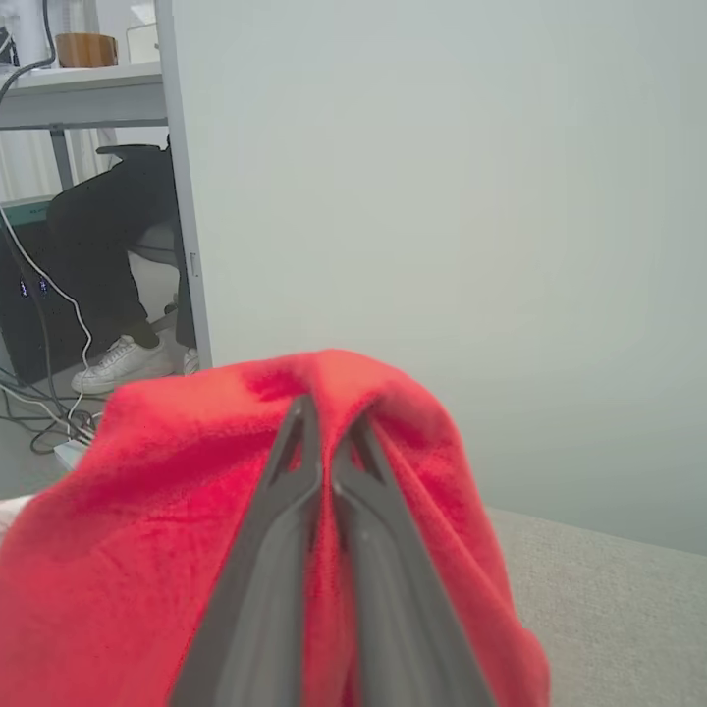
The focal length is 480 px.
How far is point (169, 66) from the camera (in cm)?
61.1
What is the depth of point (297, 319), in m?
0.71
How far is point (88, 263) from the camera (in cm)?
121.4
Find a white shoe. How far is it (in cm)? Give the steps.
Location: (131, 361)
Edge pixels: (73, 375), (165, 349)
Span in pixels = √((165 - 73)² + (375 - 349)²) = 96 px
Actual span ≈ 26.0 cm
Depth = focal length · actual span / span in pixels = 480 · 26.0 / 96 = 130.0 cm
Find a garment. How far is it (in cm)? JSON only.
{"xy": [122, 202], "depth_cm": 127.5}
